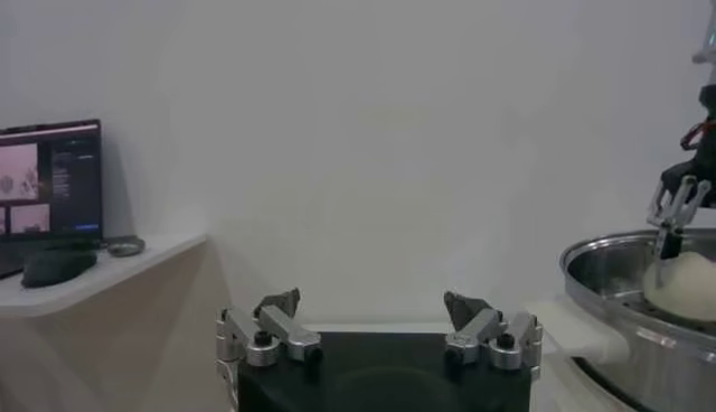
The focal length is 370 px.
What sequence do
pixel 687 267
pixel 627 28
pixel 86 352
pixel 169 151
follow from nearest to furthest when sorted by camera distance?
pixel 687 267, pixel 627 28, pixel 169 151, pixel 86 352

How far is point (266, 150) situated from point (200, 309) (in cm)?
38.6

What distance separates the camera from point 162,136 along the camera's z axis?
769 mm

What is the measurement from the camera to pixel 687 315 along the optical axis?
0.35 meters

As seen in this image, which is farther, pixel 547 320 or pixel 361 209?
pixel 361 209

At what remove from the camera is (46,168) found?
778 mm

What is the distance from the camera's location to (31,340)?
0.90 metres

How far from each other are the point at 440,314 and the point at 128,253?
581 mm

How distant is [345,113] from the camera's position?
2.304 ft

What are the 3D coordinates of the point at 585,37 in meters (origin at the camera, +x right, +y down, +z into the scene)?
(0.385, -0.289, 0.621)

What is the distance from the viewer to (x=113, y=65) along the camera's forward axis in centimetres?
76.4

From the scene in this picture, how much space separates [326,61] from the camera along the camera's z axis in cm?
69.4

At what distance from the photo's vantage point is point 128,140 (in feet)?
2.57

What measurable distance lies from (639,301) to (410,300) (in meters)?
0.40

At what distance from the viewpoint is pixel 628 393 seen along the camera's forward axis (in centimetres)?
25.9

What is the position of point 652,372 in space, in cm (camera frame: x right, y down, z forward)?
(19.4, 10.9, 24.1)

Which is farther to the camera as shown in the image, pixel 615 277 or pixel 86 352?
pixel 86 352

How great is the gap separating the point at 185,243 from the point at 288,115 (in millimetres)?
319

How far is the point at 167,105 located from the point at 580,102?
79.3cm

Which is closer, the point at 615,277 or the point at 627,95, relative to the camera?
the point at 615,277

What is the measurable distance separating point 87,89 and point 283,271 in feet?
1.89

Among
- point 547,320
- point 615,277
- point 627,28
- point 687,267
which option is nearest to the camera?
point 547,320

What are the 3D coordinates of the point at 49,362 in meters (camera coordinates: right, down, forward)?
(-0.766, 0.381, 0.899)
